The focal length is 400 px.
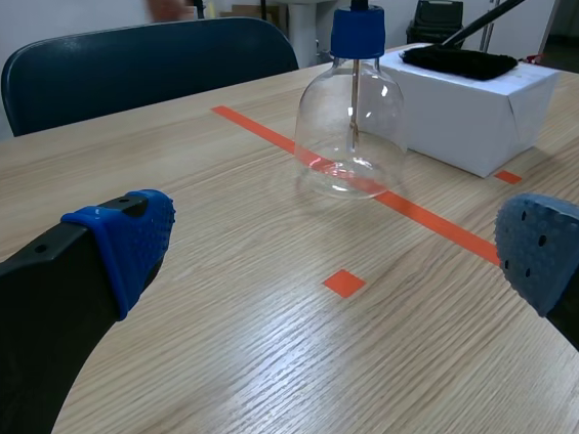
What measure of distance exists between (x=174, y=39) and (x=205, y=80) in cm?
7.2

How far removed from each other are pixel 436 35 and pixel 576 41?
2551mm

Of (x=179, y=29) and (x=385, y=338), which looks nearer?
(x=385, y=338)

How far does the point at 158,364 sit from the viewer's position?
8.34 inches

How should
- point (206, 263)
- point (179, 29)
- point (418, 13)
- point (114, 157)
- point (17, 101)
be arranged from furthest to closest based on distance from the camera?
1. point (418, 13)
2. point (179, 29)
3. point (17, 101)
4. point (114, 157)
5. point (206, 263)

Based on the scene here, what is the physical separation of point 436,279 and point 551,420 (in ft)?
0.32

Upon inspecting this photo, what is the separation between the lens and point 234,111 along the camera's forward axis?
1.681 ft

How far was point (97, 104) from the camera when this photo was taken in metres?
0.55

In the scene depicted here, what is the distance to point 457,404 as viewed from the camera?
0.19 metres

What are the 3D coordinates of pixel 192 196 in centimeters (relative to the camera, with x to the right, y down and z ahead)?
(-8.3, -1.8, 34.8)

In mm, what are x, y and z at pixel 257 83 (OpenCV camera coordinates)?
(-48, -202, 606)

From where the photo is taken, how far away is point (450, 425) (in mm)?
184

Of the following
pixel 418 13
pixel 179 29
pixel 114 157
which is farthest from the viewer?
pixel 418 13

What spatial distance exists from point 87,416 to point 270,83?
515 mm

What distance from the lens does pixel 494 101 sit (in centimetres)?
33.3

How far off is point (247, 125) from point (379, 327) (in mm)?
314

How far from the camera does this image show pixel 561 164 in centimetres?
39.6

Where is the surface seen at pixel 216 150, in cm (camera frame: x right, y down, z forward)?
(-7.5, -6.8, 41.8)

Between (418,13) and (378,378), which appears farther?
(418,13)

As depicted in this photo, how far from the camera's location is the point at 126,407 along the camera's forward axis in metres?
0.19

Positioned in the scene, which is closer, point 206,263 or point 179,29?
point 206,263

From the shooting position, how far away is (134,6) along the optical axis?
5.196 feet

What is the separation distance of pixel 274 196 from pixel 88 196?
16.0 cm
